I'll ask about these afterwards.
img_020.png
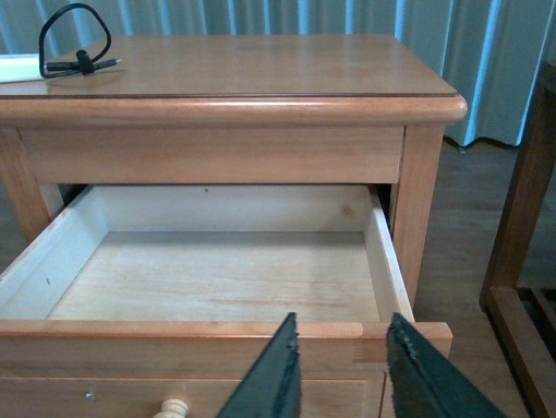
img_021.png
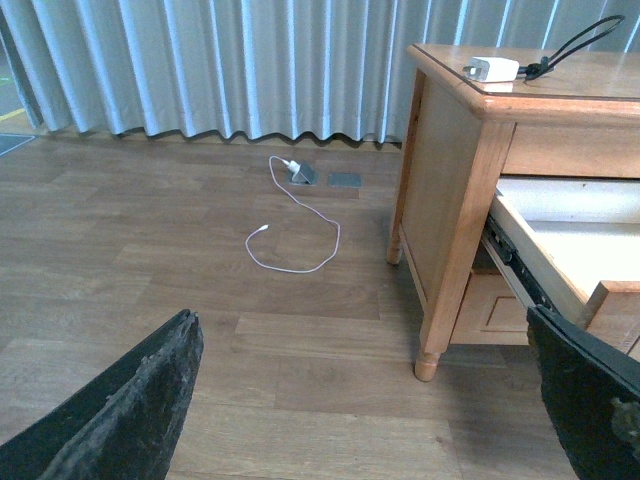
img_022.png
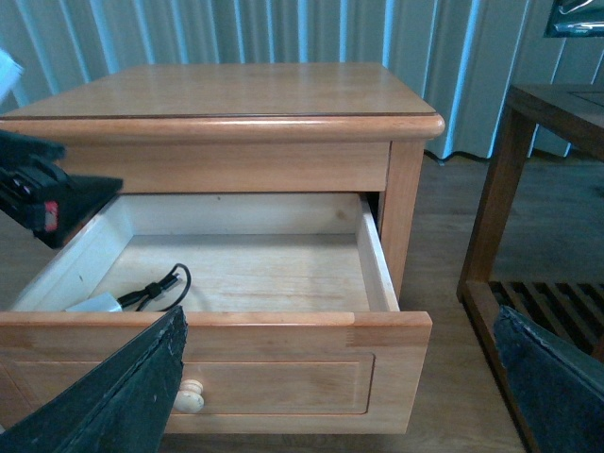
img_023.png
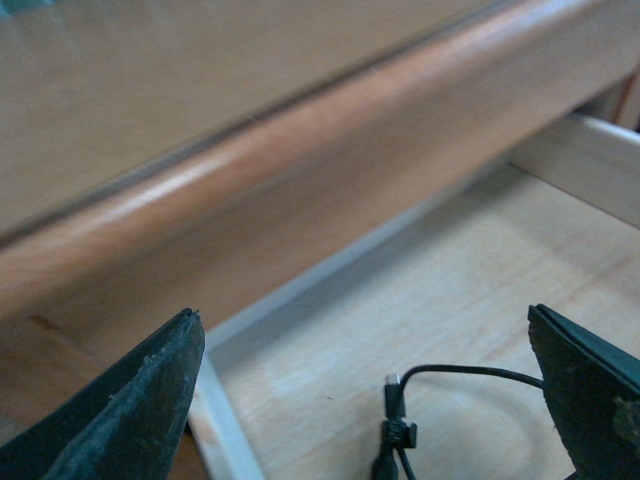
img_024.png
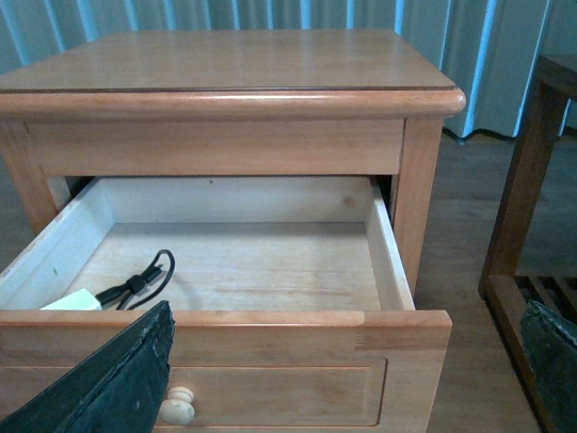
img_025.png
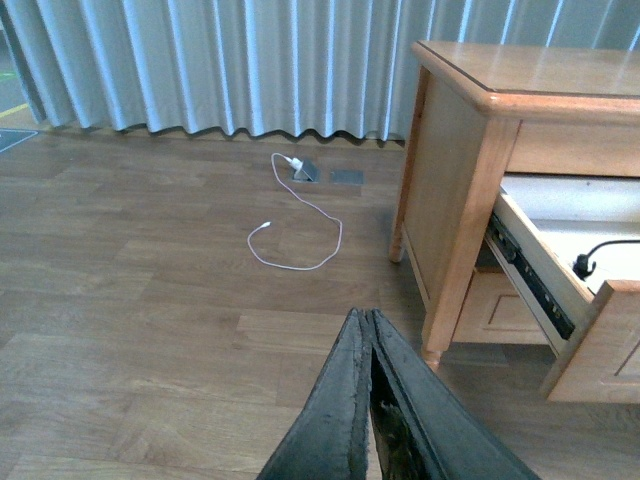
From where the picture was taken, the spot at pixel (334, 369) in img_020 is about 0.278 m away.
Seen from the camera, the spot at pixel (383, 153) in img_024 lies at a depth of 0.423 m.
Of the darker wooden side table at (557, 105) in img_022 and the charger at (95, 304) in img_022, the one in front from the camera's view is the charger.
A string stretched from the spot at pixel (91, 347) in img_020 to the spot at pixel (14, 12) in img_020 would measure 1.635 m.
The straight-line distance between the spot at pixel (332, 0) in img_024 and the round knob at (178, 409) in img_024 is 1.434 m.
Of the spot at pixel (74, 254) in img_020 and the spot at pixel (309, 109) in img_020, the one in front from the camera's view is the spot at pixel (309, 109) in img_020.
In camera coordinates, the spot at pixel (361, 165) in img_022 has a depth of 0.419 m.
